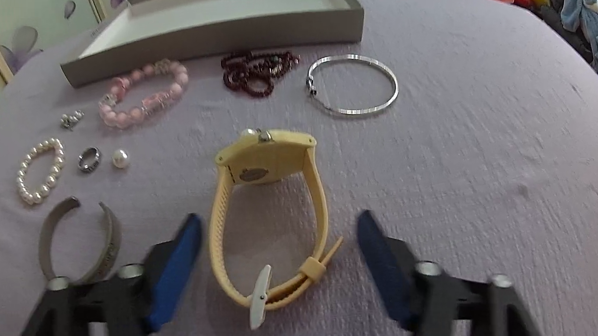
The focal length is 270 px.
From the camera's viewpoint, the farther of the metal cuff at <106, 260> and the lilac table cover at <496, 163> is the lilac table cover.
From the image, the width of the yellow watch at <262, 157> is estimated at 0.05 m.
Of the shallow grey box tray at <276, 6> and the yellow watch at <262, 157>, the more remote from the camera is the shallow grey box tray.
